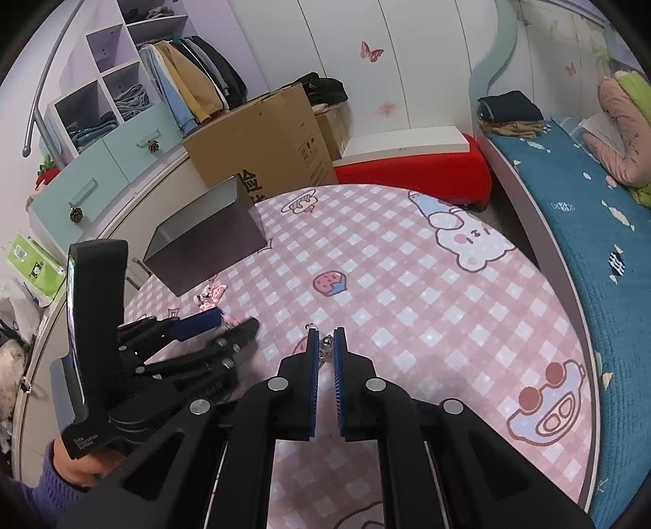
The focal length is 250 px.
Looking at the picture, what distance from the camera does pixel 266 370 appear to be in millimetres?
182

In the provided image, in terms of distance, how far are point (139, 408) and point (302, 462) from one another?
0.103 metres

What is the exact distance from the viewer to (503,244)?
0.598 ft

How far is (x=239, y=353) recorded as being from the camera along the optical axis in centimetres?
20.1

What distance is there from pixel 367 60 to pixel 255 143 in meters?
0.854

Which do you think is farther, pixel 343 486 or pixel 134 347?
pixel 134 347

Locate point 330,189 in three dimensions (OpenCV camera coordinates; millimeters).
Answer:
(5, -113, 330)

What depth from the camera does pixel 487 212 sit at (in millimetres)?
1149

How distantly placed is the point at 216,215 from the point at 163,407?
0.202 metres

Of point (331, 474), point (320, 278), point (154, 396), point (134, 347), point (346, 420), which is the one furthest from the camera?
point (320, 278)

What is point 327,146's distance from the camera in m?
1.131

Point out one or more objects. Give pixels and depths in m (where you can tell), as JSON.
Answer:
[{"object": "tin", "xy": [204, 240], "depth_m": 0.257}, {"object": "red bench", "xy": [410, 170], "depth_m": 1.090}, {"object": "blue cover", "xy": [570, 183]}, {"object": "cardboard box", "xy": [261, 138], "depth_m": 0.748}]

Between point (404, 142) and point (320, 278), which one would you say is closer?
point (320, 278)

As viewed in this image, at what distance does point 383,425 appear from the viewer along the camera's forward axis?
5.9 cm

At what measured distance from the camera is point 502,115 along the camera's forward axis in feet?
2.571

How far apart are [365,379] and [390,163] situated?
1.188 meters

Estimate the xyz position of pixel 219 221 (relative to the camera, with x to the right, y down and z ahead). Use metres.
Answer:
(-0.115, -0.055, 0.251)

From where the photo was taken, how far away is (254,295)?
0.242 meters
